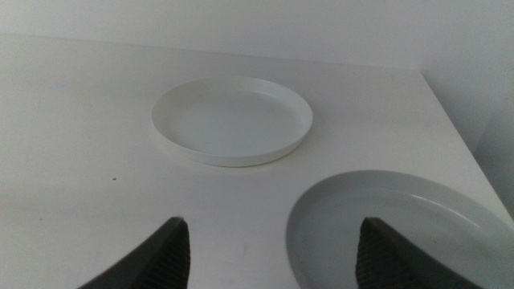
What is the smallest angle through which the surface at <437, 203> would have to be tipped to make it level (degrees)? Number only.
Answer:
29
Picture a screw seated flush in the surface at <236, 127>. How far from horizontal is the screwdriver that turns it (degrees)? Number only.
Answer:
90
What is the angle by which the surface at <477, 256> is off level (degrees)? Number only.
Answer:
1
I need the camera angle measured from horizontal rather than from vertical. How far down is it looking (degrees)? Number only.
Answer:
34
